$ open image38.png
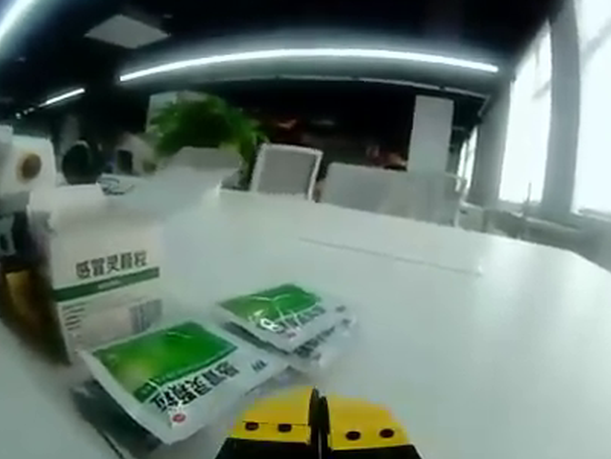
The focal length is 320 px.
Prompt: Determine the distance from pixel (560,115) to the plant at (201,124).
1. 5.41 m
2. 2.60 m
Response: 2.

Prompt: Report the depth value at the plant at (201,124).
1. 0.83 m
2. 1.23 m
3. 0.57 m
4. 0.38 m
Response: 1.

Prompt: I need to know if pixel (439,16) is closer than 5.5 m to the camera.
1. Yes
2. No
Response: 1.

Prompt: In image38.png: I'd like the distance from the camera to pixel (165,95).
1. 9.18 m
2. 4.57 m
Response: 2.

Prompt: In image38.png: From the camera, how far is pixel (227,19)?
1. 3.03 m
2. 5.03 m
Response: 1.

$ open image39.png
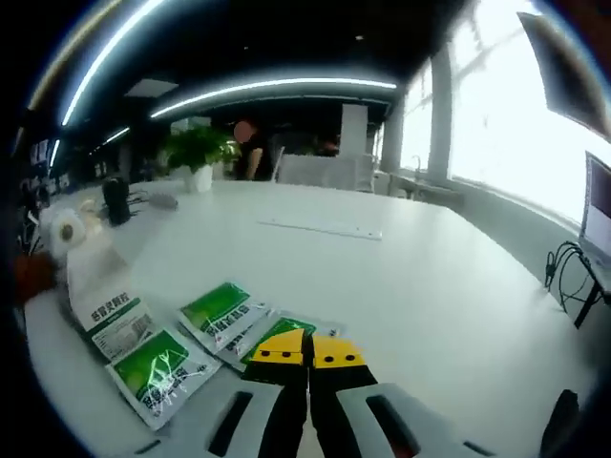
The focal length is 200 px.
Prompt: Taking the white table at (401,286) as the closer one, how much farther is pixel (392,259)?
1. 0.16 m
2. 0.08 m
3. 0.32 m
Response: 2.

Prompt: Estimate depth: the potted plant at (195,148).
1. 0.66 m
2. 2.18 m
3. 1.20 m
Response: 1.

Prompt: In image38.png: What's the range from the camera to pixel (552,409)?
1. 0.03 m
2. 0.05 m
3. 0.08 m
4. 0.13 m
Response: 4.

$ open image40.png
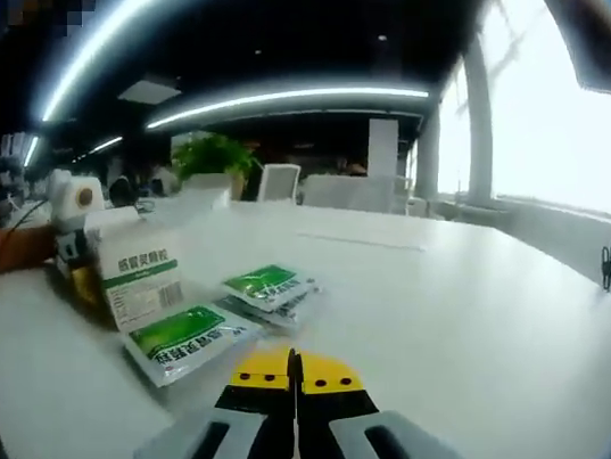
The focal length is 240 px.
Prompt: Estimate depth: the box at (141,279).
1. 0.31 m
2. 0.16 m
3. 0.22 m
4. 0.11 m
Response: 2.

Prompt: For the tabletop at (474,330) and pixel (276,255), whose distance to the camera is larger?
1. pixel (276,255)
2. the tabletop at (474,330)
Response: 1.

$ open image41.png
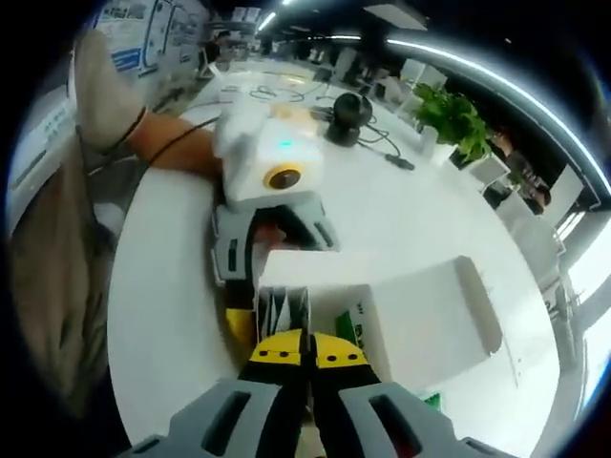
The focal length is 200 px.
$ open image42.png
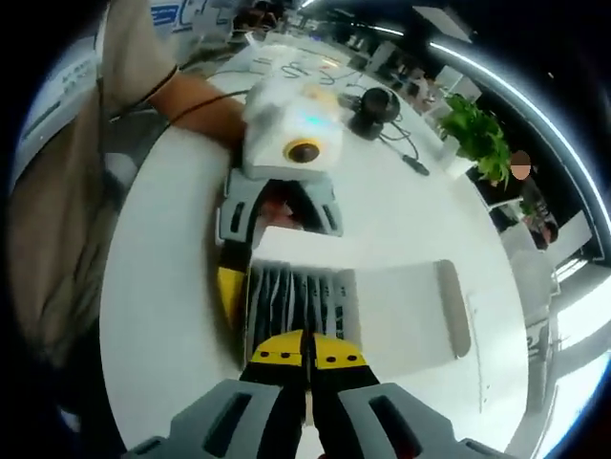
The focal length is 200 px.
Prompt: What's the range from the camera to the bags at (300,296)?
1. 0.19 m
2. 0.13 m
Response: 2.

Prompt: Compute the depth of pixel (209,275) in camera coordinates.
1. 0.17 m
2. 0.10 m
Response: 1.

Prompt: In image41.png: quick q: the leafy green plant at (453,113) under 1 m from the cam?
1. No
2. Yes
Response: 2.

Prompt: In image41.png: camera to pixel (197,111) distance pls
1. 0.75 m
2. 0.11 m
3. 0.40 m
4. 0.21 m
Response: 3.

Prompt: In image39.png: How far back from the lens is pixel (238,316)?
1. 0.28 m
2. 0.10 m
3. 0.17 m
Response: 3.

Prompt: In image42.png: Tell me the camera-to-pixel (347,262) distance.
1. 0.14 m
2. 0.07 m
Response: 1.

